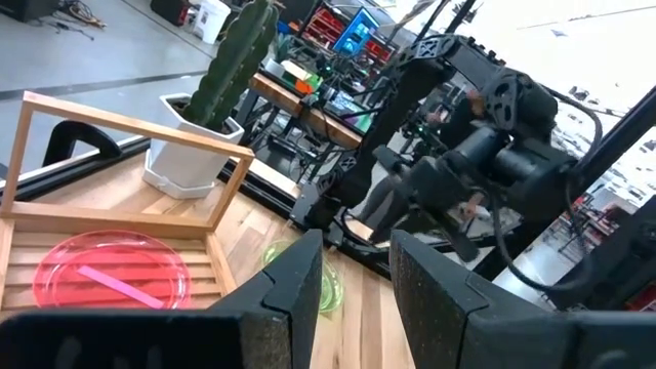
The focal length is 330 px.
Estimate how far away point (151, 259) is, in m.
0.448
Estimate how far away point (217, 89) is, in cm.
53.9
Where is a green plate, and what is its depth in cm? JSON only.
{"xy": [331, 300], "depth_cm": 58.4}
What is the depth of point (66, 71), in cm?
245.0
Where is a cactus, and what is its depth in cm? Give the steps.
Position in the image: (242, 51)
Edge pixels: (216, 54), (254, 74)
Apparent size = √((254 - 216)² + (74 - 54)²) = 43 px
Physical size ≈ 6.5 cm
Depth = focal length · physical size / apparent size = 330 · 6.5 / 43 = 49.9 cm
